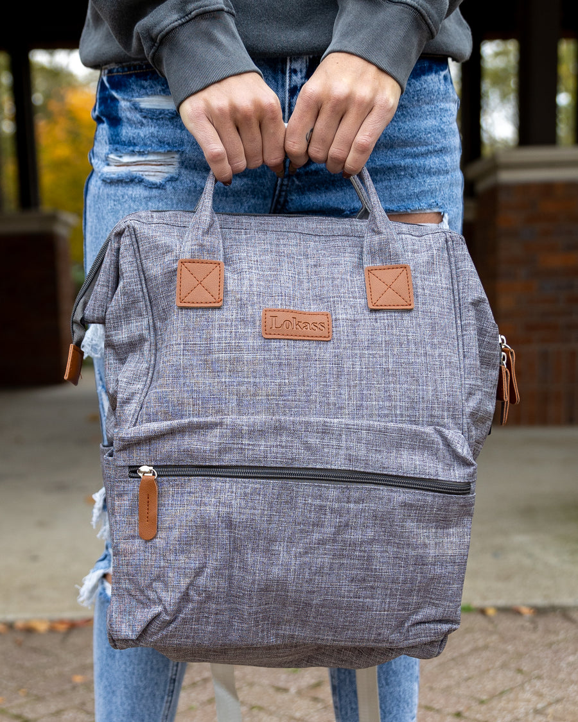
Query: Can I get the width of the gray backpack near (x=288, y=434)?
Result: 0.317m
Query: How long is the black zipper near (x=311, y=475) physically?
Result: 0.282m
Query: Roughly how far is the gray backpack near (x=288, y=434) from the black zipper near (x=311, y=475) in the actual scene?
Result: 0.039m
